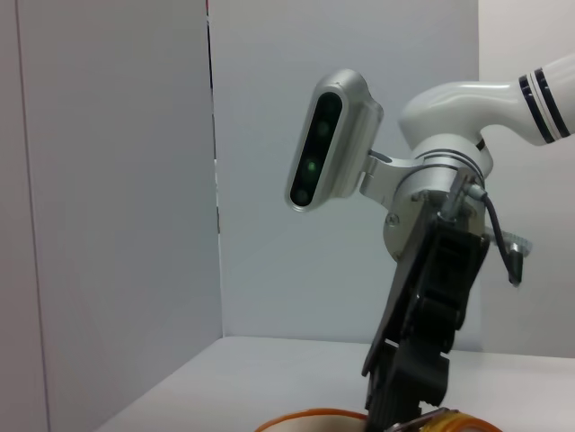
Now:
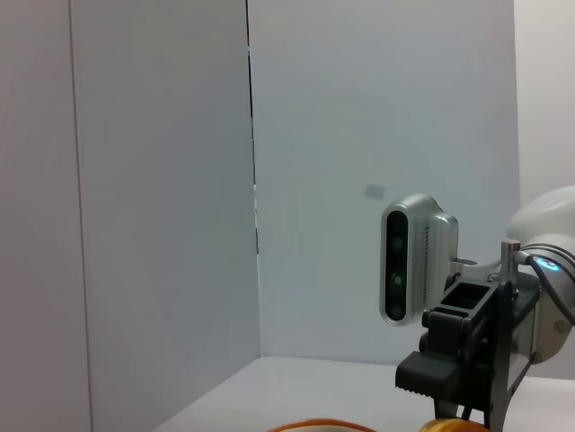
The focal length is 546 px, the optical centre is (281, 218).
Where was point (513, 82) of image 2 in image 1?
[478, 60]
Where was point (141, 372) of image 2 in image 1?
[97, 360]
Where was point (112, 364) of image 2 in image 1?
[66, 353]
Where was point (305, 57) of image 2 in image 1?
[267, 28]
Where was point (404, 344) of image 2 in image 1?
[366, 323]
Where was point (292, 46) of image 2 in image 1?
[254, 16]
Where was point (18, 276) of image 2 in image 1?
out of view
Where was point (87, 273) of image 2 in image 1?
[37, 259]
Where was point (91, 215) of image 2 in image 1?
[39, 197]
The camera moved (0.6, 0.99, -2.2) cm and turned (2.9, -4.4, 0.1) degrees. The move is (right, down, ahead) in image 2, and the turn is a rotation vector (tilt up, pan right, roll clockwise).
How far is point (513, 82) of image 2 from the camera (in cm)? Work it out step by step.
Match in image 1: (478, 60)
Lens distortion: small
Without the rotation = (478, 60) rotated by (-2.9, 4.4, -0.1) degrees = (524, 85)
Parallax in x = 524 - 513 = 11 px
Pixels from centre = 524 - 281 = 243 px
Depth = (focal length * move right - pixels from centre * move ahead) / parallax = (546 * 0.6 - 243 * (-2.2)) / 11 = (327.6 - (-534.6)) / 11 = 862.2 / 11 = 78.4 cm
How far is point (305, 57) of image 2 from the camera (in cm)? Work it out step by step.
Match in image 1: (267, 28)
Lens distortion: small
Without the rotation = (267, 28) rotated by (-2.9, 4.4, -0.1) degrees = (309, 58)
Parallax in x = 309 - 305 = 4 px, too small to triangulate
Estimated depth: about 91.1 cm
